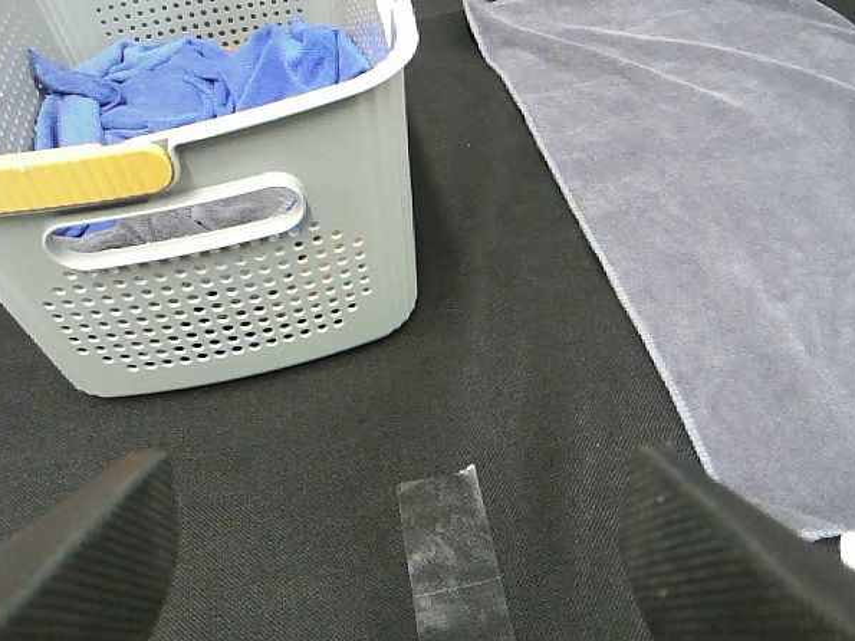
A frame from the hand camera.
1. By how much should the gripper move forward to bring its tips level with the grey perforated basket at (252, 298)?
27.5 centimetres
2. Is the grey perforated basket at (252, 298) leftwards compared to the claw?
Yep
